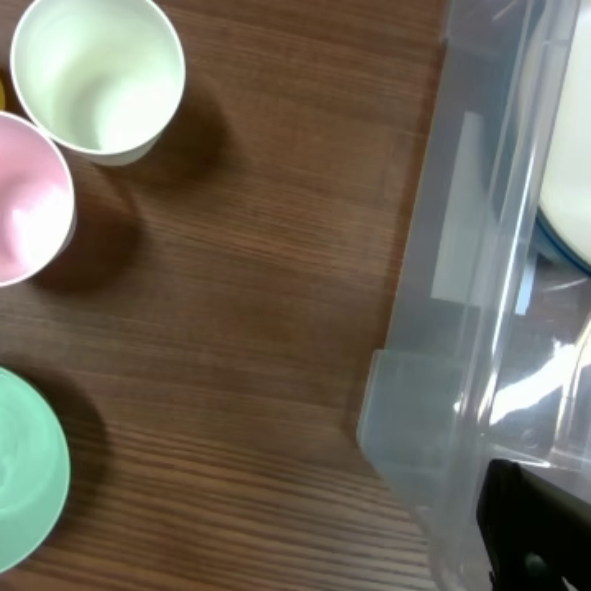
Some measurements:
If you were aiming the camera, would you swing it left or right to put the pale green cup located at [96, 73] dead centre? Left.
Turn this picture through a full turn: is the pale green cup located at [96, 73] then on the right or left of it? Left.
